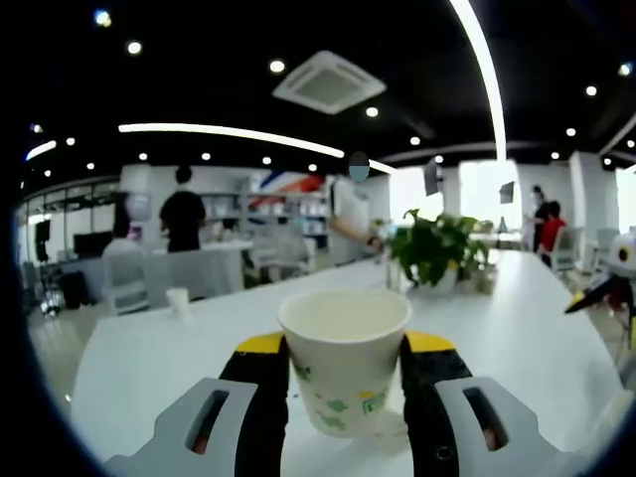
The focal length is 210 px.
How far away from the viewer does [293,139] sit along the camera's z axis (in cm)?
351.6

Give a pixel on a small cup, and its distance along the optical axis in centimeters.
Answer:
(178, 301), 47.4 centimeters

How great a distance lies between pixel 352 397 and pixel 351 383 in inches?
0.48

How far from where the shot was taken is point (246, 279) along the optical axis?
2599mm

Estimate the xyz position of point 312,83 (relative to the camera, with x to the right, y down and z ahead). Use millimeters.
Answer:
(-284, -1676, 1750)

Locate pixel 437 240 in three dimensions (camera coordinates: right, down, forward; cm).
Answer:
(28.3, -0.8, 56.7)

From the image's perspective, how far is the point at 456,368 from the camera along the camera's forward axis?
6.2 cm

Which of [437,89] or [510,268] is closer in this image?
[510,268]

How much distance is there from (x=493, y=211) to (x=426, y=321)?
17.164ft

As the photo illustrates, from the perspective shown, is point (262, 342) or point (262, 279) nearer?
point (262, 342)

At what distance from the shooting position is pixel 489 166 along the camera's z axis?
13.581 ft

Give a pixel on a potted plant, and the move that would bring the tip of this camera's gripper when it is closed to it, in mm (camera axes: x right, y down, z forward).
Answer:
[435, 248], offset (289, -35, 463)

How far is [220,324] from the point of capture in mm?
496

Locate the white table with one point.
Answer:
(149, 358)

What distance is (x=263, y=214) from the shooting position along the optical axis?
16.638 ft

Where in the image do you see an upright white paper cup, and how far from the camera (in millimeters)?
(345, 360), 77 millimeters

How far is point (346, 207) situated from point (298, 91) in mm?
1615

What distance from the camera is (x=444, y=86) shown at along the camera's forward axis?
6.791 ft

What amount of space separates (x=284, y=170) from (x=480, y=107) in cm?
502.7

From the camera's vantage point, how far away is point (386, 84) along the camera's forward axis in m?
1.780
